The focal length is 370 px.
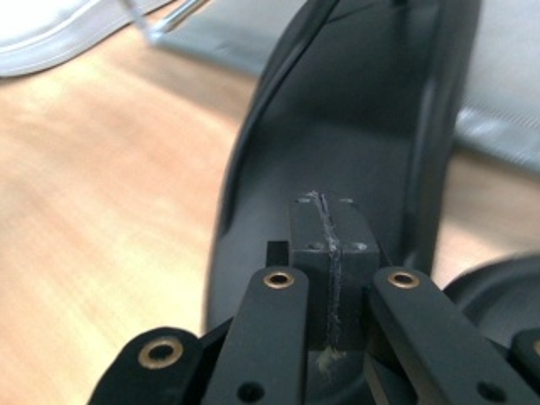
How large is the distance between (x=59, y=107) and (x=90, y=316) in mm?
218

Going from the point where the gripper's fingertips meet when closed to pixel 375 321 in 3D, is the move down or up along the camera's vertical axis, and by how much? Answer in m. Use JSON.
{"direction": "down", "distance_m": 0.017}

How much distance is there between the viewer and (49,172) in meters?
0.281

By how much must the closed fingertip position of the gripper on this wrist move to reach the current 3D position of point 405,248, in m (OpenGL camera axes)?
(0.039, -0.012, -0.030)

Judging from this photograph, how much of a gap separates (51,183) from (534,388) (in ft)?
0.983

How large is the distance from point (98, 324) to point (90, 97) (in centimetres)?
21.6

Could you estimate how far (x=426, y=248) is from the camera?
0.489 feet

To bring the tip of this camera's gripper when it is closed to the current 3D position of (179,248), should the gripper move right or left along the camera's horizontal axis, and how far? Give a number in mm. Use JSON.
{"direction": "left", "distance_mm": 64}

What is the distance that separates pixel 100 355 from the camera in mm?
183

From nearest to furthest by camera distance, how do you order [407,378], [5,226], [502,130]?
[407,378] → [502,130] → [5,226]

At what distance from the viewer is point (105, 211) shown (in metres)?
0.239

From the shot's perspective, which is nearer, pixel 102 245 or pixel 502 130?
pixel 502 130

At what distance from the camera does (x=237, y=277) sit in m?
0.175

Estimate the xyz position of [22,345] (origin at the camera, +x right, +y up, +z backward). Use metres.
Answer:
(-0.131, -0.076, -0.201)

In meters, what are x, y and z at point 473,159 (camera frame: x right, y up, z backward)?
(0.102, 0.022, -0.178)

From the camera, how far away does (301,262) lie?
0.077 meters

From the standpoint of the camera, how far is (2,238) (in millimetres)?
255

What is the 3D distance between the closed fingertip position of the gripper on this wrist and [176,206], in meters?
0.131

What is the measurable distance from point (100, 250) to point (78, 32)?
261 millimetres

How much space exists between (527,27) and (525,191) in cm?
11.7

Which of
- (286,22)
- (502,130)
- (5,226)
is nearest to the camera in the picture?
(502,130)

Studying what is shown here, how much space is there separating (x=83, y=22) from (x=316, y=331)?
40.0 cm

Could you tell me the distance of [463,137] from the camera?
0.180 metres

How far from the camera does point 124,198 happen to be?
0.240 m

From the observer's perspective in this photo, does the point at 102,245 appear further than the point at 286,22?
No

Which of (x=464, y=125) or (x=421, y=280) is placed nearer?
(x=421, y=280)

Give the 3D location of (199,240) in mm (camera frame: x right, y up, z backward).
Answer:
(-38, -21, -203)
